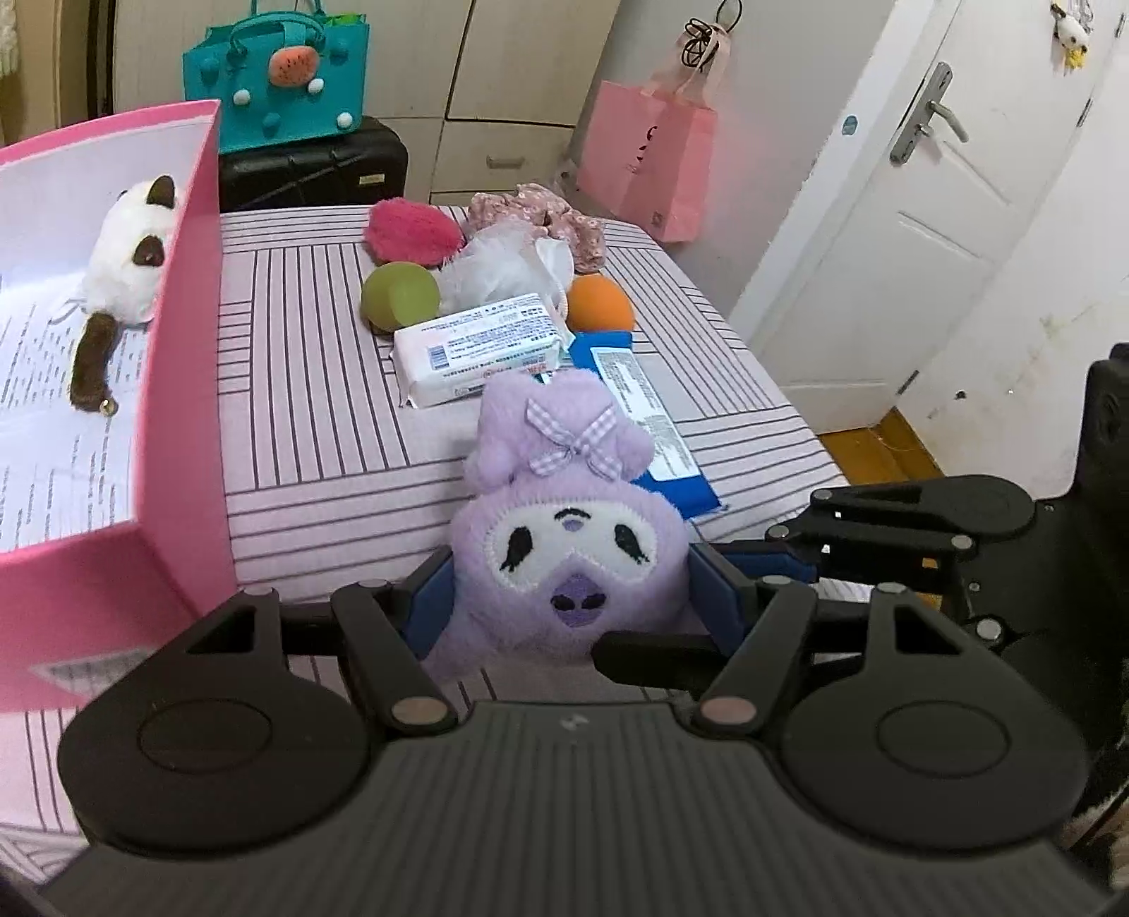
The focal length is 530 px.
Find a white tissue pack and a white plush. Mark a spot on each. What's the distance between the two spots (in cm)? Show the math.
White tissue pack: pixel (444, 357), depth ≈ 24.9 cm
White plush: pixel (135, 298), depth ≈ 19.7 cm
Gap across the image ≈ 16.9 cm
Depth gap = 24.9 - 19.7 = 5.2 cm
Straight-line distance = √(gap across the image² + depth gap²) = √(16.9² + 5.2²) = 17.7 cm
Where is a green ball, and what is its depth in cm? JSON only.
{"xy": [401, 291], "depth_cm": 26.1}
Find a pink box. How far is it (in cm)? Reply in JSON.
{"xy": [142, 593], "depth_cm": 8.5}
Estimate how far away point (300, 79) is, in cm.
57.9
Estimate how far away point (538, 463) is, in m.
0.157
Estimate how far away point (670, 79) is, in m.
0.832
